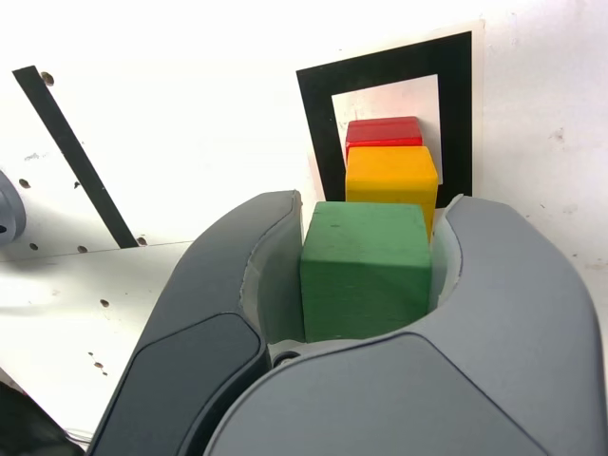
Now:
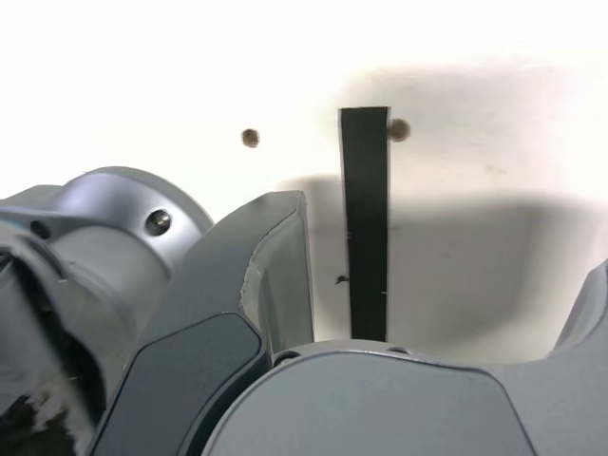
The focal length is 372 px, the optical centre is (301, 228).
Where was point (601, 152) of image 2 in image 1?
[149, 69]
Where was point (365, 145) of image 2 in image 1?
[37, 91]
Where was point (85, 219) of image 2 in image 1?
out of view
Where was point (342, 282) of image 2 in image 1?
[78, 186]
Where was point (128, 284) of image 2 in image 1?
out of view
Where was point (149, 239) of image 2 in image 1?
out of view
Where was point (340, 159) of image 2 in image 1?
[30, 103]
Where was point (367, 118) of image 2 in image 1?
[27, 74]
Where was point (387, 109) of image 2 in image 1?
[34, 66]
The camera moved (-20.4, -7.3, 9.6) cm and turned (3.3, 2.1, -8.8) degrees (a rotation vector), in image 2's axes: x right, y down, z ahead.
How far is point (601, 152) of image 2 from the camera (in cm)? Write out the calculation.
Match in image 1: (149, 69)
Lens distortion: small
Corrected for the turn = (149, 69) rotated by (-3.3, -2.1, 8.8) degrees = (161, 70)
Shift in x = 161 - 601 = -440 px
Pixels from centre = 161 - 301 = -140 px
Depth = (focal length * move right - pixels from centre * move ahead) / shift = (372 * (-20.4) - (-140) * 9.6) / (-440) = (-7588.8 - (-1344)) / (-440) = -6244.8 / (-440) = 14.2 cm
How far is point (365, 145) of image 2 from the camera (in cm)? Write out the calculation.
Match in image 1: (37, 91)
Lens distortion: small
Corrected for the turn = (37, 91) rotated by (-3.3, -2.1, 8.8) degrees = (45, 72)
Shift in x = 45 - 365 = -320 px
Pixels from centre = 45 - 301 = -256 px
Depth = (focal length * move right - pixels from centre * move ahead) / shift = (372 * (-20.4) - (-256) * 9.6) / (-320) = (-7588.8 - (-2457.6)) / (-320) = -5131.2 / (-320) = 16.0 cm
